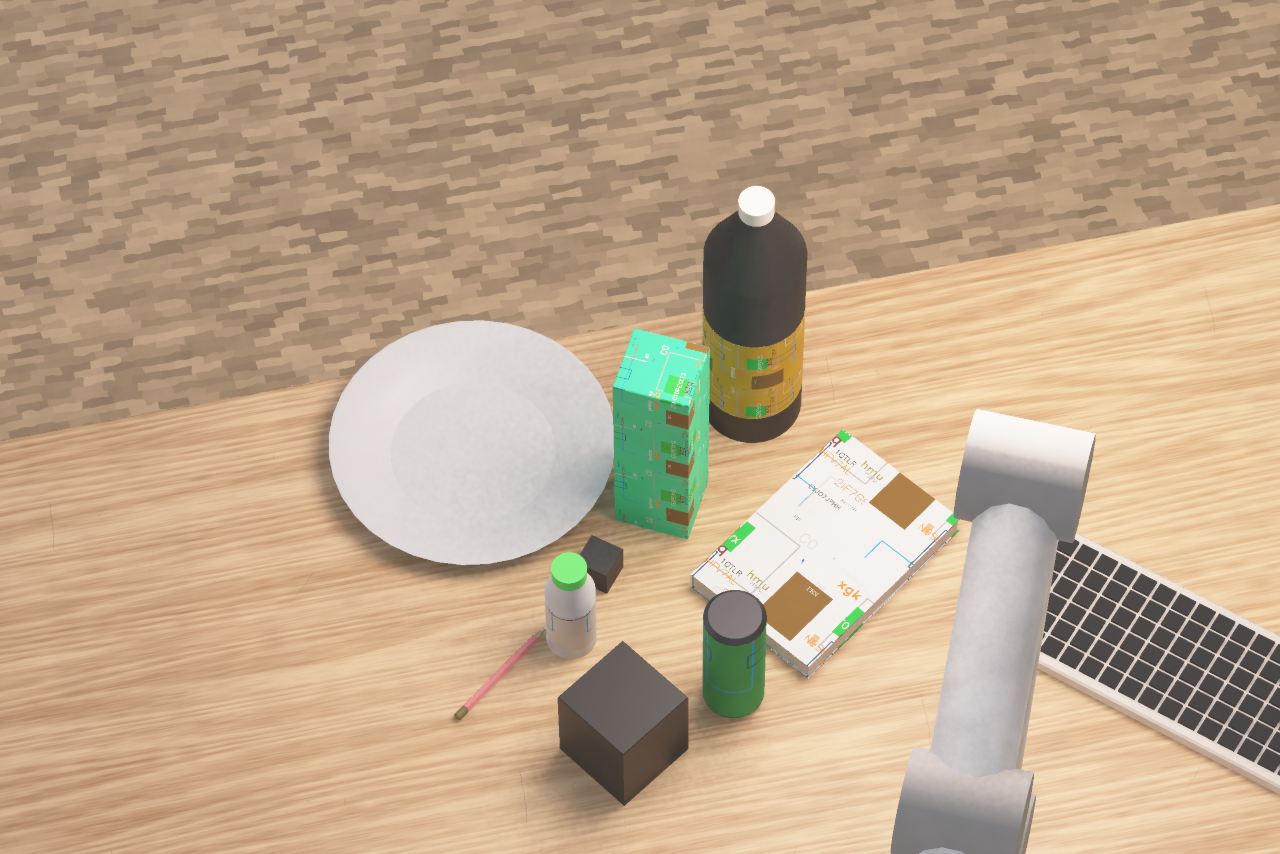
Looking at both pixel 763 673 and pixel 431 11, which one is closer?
pixel 763 673

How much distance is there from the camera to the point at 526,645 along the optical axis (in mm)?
4109

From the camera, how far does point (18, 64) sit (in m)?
5.27

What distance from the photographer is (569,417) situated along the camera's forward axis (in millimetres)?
4227

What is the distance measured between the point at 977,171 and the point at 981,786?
5.801 feet

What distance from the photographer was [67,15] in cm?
530.7

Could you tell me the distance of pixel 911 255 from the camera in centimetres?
513.1

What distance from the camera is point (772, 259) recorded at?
4.01 m

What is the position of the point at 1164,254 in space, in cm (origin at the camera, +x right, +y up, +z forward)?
(47.2, 15.5, 432.6)

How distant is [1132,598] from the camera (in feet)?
13.51

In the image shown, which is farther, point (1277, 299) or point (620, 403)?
point (1277, 299)

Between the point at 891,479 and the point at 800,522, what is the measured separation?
9.1 cm

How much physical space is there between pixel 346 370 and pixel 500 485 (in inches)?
35.00

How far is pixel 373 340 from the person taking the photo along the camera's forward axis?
16.662ft

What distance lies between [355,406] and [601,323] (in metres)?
0.89

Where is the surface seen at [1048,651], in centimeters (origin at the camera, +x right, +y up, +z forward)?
(34.8, -19.1, 409.1)

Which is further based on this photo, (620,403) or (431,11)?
(431,11)

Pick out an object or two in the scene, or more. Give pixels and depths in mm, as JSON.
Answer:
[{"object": "can", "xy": [734, 653], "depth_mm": 3978}, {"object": "plate", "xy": [472, 442], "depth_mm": 4220}]
